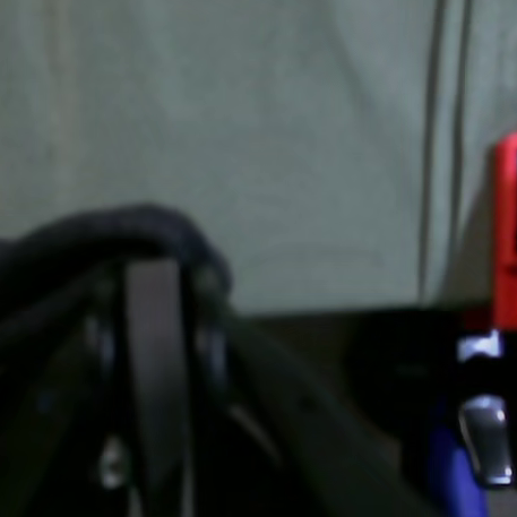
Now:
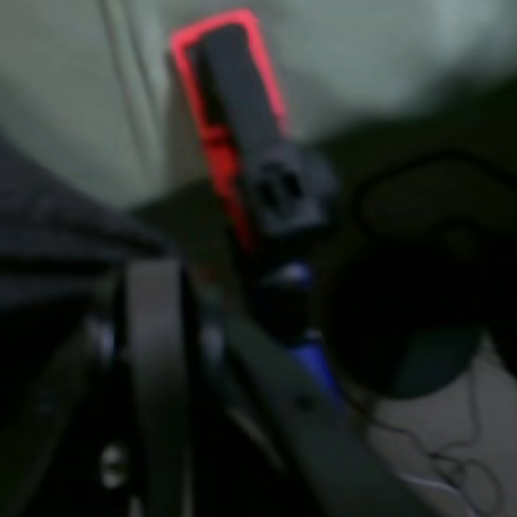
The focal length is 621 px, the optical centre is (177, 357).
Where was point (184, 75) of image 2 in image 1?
[510, 183]
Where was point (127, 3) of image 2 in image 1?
[465, 75]
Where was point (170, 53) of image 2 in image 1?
[496, 150]
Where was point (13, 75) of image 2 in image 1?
[308, 114]
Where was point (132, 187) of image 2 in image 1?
[406, 286]
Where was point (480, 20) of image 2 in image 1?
out of view
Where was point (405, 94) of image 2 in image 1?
out of view
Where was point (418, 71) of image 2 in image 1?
out of view
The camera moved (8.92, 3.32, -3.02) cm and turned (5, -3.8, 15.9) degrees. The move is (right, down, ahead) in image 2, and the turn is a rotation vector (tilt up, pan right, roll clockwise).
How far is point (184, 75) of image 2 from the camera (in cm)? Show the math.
Match in image 1: (510, 183)
Lens distortion: small
Corrected for the turn = (510, 183) rotated by (-5, 3.8, -15.9) degrees = (500, 144)
Disparity in x = 500 - 184 = 316 px
Pixels from centre = 500 - 177 = 323 px
Depth = (focal length * move right - pixels from centre * move ahead) / disparity = (621 * 8.92 - 323 * (-3.02)) / 316 = (5539.32 - (-975.46)) / 316 = 6514.78 / 316 = 20.6 cm
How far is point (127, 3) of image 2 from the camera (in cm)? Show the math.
Match in image 1: (465, 75)
Lens distortion: small
Corrected for the turn = (465, 75) rotated by (-5, 3.8, -15.9) degrees = (422, 59)
Disparity in x = 422 - 127 = 295 px
Pixels from centre = 422 - 177 = 245 px
Depth = (focal length * move right - pixels from centre * move ahead) / disparity = (621 * 8.92 - 245 * (-3.02)) / 295 = (5539.32 - (-739.9)) / 295 = 6279.22 / 295 = 21.3 cm
